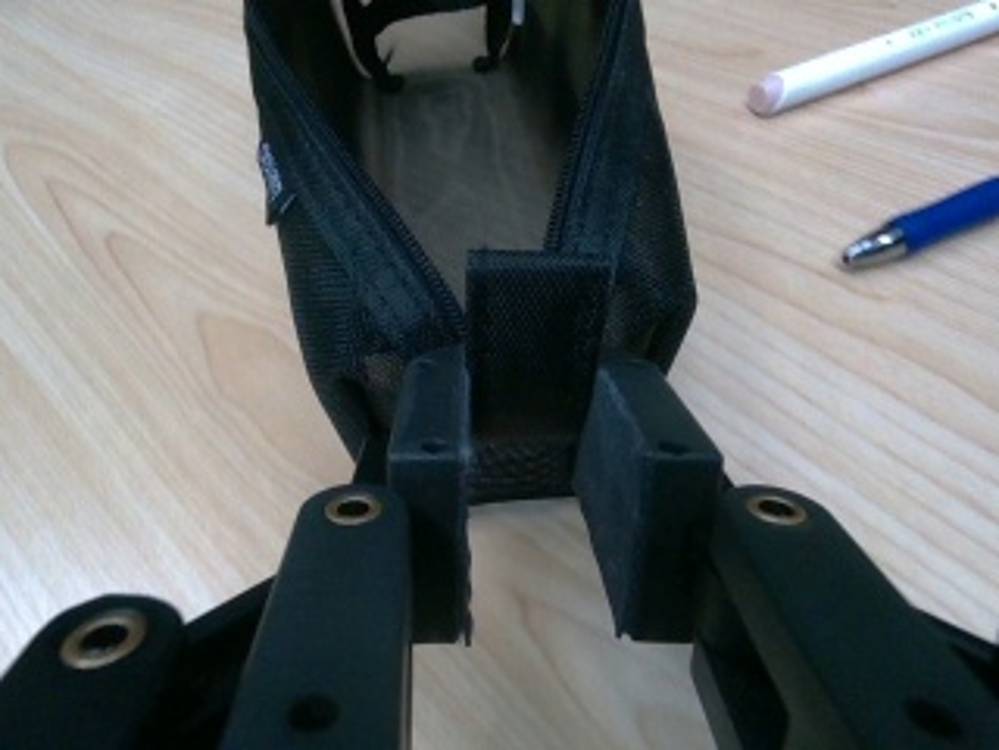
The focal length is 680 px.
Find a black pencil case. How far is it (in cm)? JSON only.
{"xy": [469, 173], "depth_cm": 23.0}
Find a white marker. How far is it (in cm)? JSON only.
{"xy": [878, 54], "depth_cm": 23.8}
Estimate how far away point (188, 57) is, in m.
0.304
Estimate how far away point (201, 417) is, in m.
0.183
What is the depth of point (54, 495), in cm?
17.2
